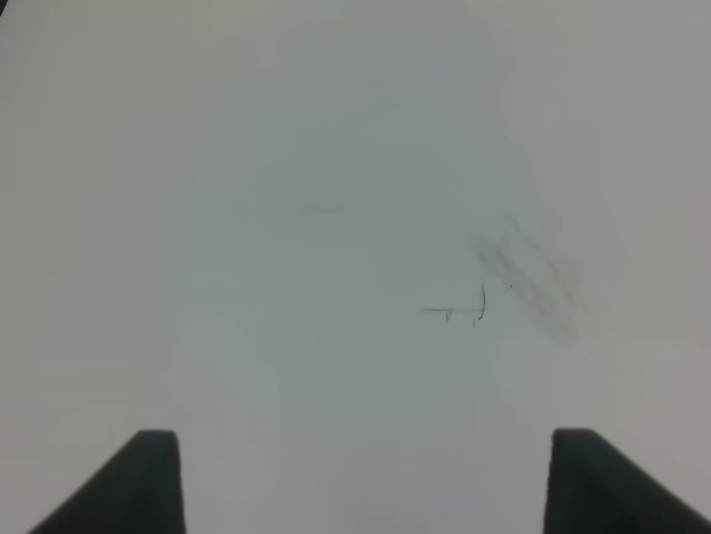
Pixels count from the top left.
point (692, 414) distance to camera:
373 mm
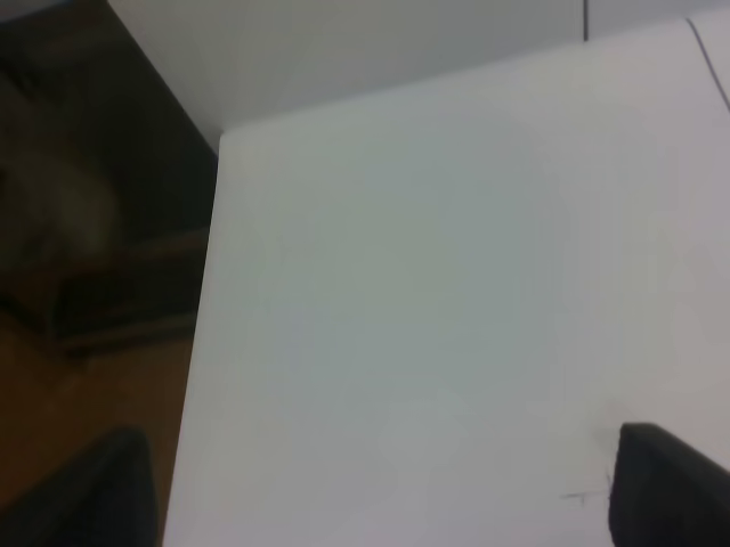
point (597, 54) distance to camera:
644 mm
